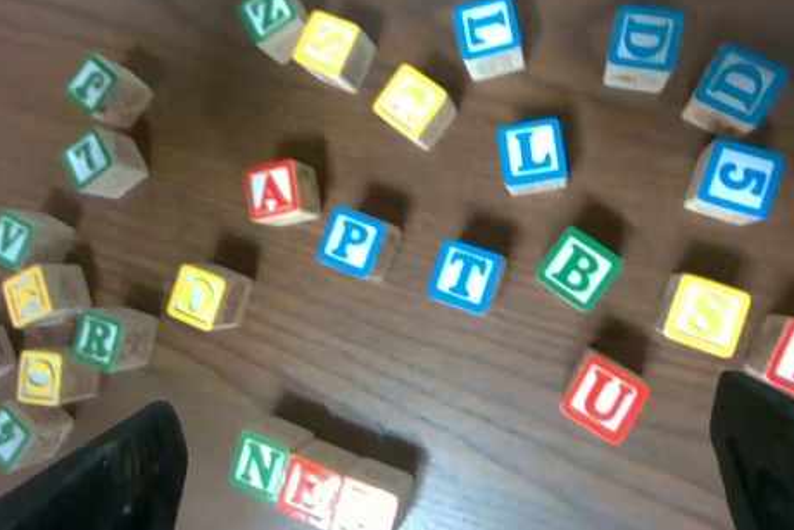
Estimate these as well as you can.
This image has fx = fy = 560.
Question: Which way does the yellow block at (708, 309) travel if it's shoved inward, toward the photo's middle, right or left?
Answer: Left

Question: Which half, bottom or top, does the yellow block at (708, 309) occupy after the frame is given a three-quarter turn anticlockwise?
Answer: Bottom

